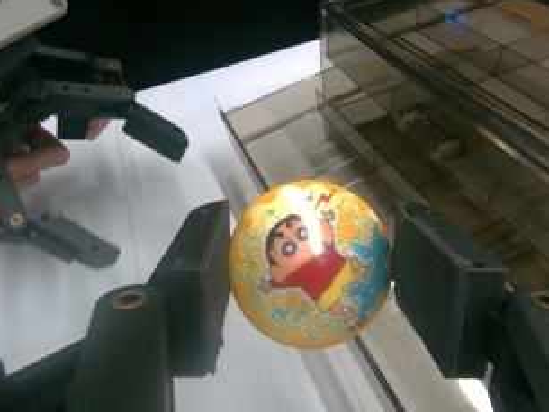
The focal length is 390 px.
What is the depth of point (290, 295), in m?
0.08
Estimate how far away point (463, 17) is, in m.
0.25
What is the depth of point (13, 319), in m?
0.23
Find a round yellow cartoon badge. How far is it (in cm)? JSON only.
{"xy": [308, 250], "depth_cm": 8.5}
